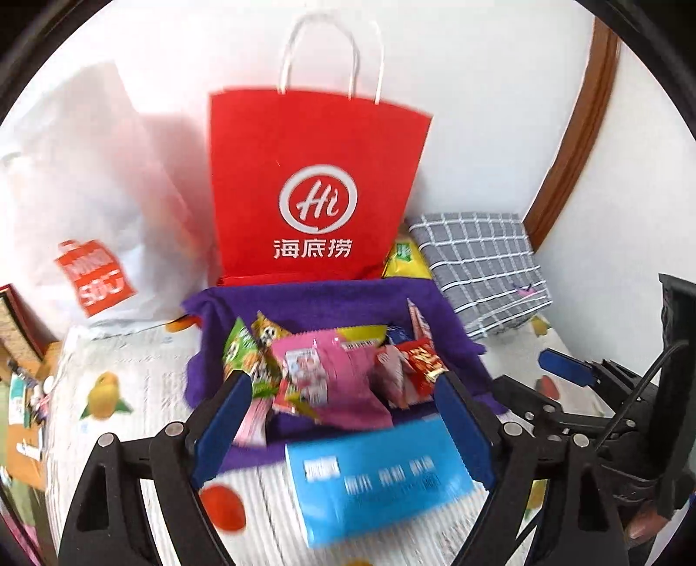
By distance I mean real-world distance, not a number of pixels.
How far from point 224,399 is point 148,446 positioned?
3.5 cm

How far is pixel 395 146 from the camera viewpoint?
0.24m

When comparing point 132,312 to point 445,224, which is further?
point 445,224

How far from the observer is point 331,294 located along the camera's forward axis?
0.36 metres

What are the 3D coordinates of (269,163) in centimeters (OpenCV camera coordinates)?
(-7.0, -13.2, 22.2)

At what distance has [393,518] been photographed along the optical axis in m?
0.15

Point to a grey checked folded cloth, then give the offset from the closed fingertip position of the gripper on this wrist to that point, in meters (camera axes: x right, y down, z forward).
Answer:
(483,266), offset (0.260, -0.102, 0.313)

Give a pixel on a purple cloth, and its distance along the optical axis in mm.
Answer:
(331, 305), 365 mm

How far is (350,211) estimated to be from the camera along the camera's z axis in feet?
0.95

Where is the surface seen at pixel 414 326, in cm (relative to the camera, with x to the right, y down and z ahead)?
(9.1, 3.0, 33.4)

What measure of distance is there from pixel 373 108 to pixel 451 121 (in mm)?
214

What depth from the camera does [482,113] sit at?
0.32 m

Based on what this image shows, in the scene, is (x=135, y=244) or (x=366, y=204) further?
(x=366, y=204)

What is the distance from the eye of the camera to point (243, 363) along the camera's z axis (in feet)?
0.76

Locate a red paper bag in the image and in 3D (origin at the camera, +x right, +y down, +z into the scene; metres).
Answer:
(313, 183), at (-0.030, -0.121, 0.252)

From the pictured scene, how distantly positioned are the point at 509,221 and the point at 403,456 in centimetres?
54.0

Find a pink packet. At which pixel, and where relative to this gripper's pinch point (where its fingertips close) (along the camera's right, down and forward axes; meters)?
(344, 379), offset (0.001, 0.026, 0.077)

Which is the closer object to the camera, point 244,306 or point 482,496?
point 482,496

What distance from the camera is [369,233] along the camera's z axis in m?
0.32

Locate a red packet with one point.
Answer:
[424,362]

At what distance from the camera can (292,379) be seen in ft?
0.70

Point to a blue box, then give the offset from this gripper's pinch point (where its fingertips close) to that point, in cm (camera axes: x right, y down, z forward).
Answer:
(379, 479), offset (2.8, 10.3, 4.4)

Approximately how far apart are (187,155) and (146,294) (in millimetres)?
182
